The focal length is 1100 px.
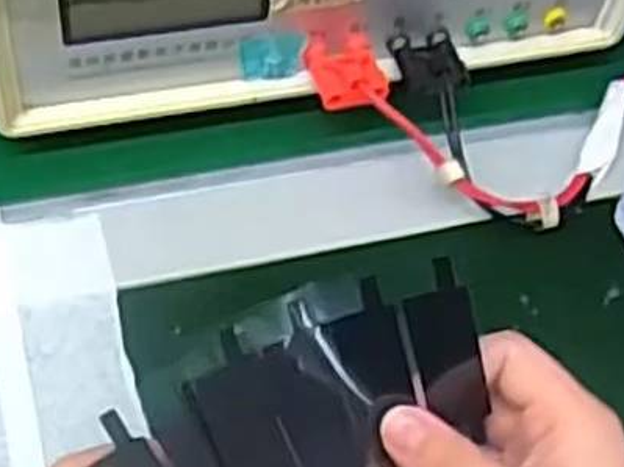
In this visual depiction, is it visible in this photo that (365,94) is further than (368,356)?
Yes

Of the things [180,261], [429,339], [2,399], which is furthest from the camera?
[180,261]

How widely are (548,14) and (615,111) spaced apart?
0.174 ft

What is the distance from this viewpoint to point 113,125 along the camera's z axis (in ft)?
1.537

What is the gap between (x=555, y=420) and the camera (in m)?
0.331

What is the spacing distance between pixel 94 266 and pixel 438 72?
165mm

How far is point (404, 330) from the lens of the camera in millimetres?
334

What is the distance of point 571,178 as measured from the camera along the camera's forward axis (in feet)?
1.585

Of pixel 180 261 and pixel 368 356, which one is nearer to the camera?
pixel 368 356

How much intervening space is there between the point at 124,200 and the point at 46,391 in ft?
0.302

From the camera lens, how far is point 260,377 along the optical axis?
0.329 metres

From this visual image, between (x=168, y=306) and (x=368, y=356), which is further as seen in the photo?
(x=168, y=306)

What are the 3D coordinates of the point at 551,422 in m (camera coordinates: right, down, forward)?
(0.072, 0.057, 0.331)

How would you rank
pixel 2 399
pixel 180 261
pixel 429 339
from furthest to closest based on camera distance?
1. pixel 180 261
2. pixel 2 399
3. pixel 429 339

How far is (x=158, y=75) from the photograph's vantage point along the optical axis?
461 millimetres

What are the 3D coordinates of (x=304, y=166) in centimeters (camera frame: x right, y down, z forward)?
(-0.4, -2.9, 48.3)

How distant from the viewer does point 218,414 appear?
324 millimetres

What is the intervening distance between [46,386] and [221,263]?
88mm

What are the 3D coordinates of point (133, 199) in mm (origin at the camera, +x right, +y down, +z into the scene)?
(-74, -14, 458)

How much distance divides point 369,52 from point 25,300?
0.587 ft

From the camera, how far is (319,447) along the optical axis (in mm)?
333

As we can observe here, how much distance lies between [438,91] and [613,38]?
0.102 m

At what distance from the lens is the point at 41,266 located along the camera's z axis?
0.430m
